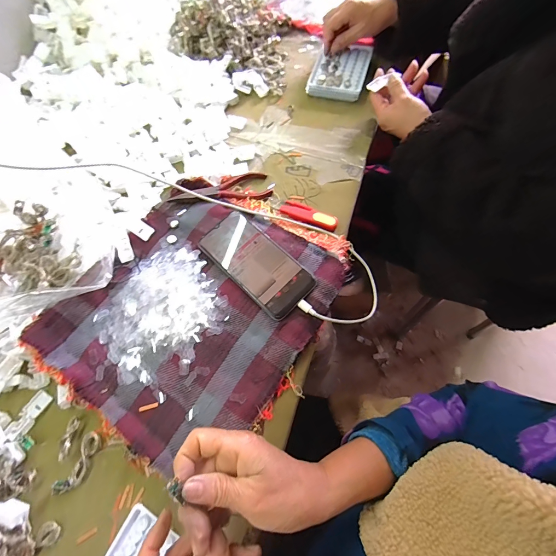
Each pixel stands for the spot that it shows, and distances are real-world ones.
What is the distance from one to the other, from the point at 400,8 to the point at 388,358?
943 mm

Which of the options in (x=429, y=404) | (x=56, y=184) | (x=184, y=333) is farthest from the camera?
(x=56, y=184)

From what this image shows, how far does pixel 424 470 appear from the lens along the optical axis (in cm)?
25.3

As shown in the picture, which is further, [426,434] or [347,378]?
[347,378]

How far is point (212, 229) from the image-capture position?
1.454 ft

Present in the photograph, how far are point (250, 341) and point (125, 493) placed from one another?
0.678 ft

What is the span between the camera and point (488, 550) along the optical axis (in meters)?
0.20

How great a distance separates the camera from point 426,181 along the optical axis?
1.540ft

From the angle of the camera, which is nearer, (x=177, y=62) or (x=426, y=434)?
(x=426, y=434)

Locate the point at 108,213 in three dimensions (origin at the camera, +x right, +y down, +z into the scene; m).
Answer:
(-0.254, -0.097, 0.474)

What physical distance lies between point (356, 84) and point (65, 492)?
2.327ft

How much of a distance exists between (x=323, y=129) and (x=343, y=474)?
0.50 m

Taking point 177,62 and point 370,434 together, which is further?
point 177,62

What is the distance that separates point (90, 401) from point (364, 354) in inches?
35.98

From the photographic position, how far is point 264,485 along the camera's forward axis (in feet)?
0.79

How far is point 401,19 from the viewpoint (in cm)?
53.7

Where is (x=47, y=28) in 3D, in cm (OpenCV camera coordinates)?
(-42.6, -46.2, 58.5)

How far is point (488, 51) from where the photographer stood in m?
0.46

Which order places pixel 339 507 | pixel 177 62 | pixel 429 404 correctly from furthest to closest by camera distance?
pixel 177 62, pixel 429 404, pixel 339 507

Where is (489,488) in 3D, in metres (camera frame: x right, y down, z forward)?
(0.131, 0.131, 0.196)

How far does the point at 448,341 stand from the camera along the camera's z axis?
3.619 ft

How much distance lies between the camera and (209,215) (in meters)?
0.46

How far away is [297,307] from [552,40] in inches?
16.01
